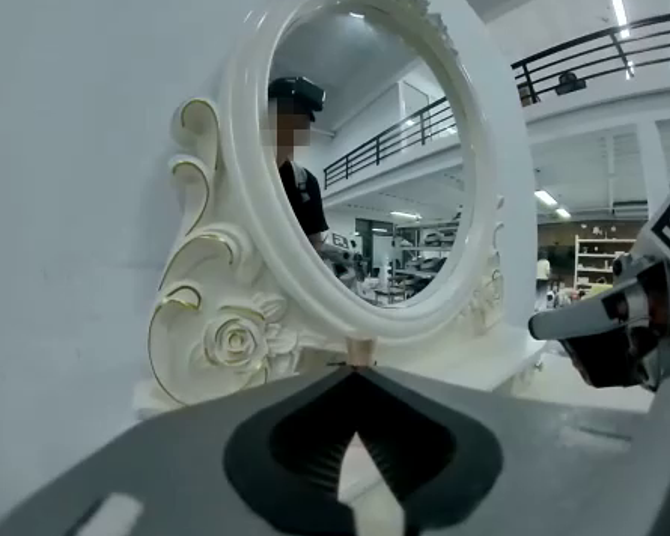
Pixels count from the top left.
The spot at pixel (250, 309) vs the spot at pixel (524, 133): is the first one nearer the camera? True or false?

True

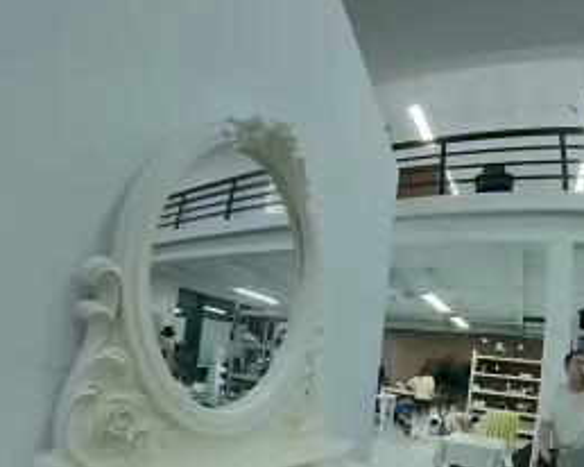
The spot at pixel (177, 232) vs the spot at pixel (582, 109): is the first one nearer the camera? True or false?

True

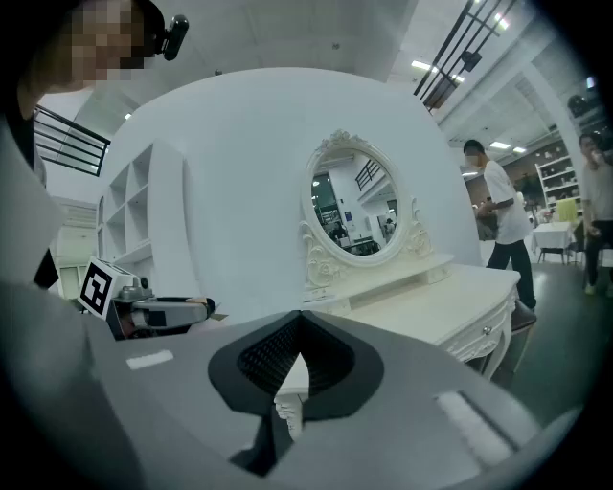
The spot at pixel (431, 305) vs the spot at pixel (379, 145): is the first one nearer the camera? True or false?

True

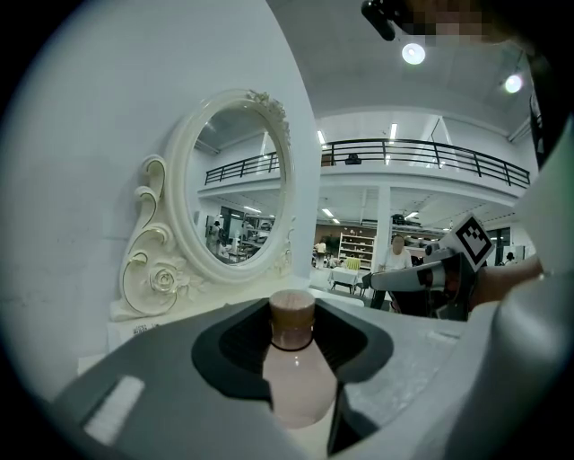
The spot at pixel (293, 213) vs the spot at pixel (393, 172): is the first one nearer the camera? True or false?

True

